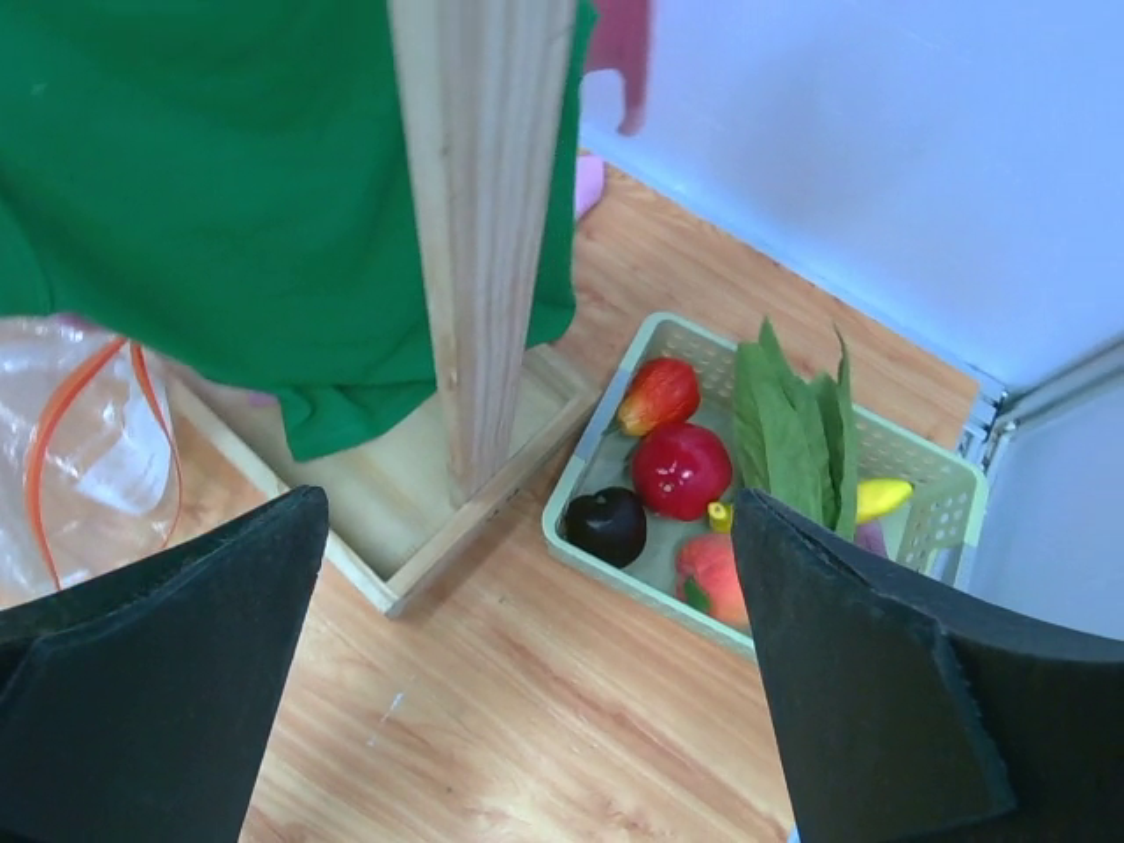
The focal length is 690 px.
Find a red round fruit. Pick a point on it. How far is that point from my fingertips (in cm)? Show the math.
Where the fingertips would meet: at (527, 506), depth ≈ 14.9 cm
Red round fruit: at (680, 464), depth ≈ 51.7 cm
Ahead = object depth - fingertip depth = 51.7 - 14.9 = 36.8 cm
Right of the fingertips ≈ 10.0 cm
Down from the fingertips ≈ 1.7 cm
Distance = √(ahead² + right² + down²) = √(36.8² + 10.0² + 1.7²) = 38.2 cm
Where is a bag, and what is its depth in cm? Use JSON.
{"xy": [92, 482], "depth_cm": 50.9}
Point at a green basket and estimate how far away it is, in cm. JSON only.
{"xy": [935, 531], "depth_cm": 54.5}
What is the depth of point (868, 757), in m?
0.087
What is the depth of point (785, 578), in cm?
11.7
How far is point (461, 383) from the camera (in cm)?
31.3
